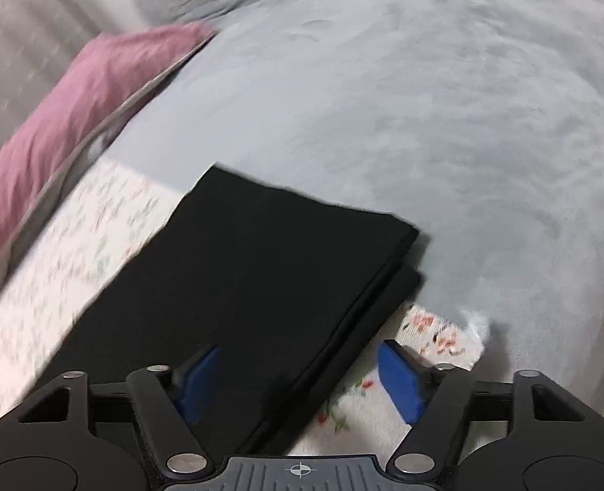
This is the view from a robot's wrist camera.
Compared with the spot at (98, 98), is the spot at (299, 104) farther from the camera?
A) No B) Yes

A

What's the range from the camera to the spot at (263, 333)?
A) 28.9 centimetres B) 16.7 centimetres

B

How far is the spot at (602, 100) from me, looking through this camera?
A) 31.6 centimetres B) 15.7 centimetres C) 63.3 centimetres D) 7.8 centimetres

B

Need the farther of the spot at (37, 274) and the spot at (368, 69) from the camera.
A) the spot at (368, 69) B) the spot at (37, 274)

B

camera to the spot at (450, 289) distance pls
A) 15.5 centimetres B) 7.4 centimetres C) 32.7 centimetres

A

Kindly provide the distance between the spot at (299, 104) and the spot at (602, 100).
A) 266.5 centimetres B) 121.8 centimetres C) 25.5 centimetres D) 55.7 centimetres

C

